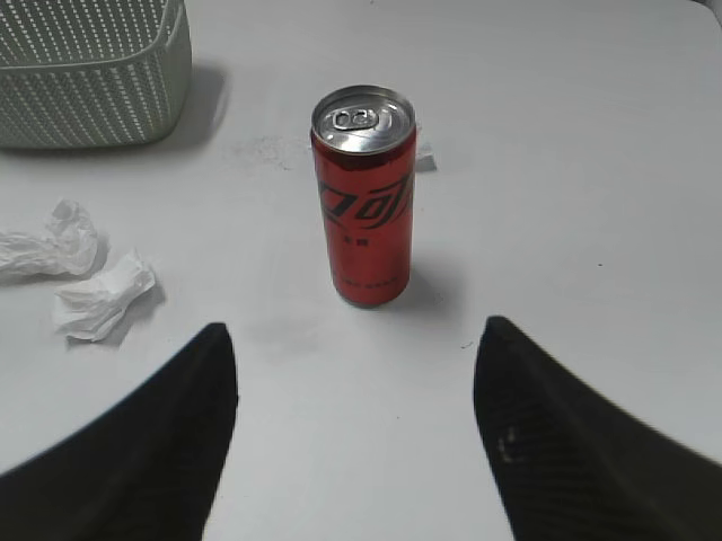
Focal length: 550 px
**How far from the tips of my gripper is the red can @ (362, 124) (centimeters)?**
18.3 centimeters in a straight line.

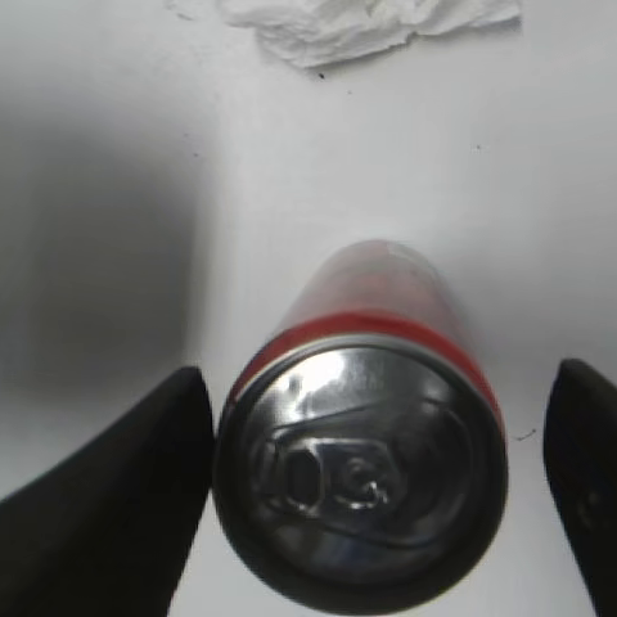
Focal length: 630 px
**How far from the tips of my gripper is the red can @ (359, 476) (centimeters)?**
1.2 centimeters in a straight line.

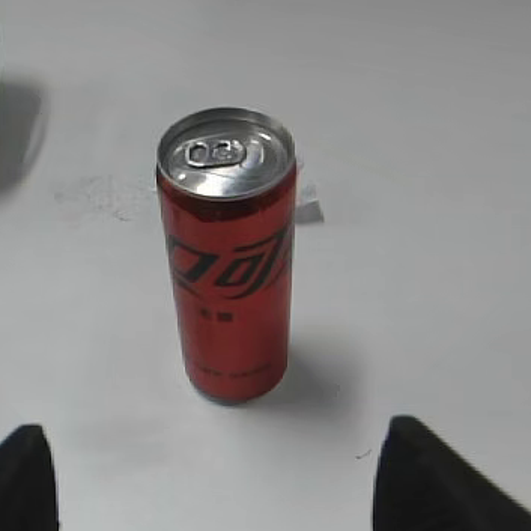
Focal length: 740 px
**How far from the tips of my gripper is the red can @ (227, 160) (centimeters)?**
18.3 centimeters in a straight line.

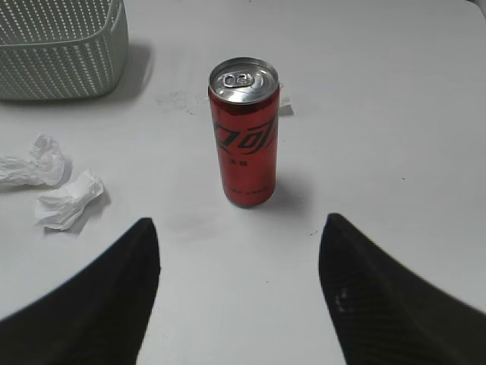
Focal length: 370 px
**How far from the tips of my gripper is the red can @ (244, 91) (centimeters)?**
17.5 centimeters in a straight line.

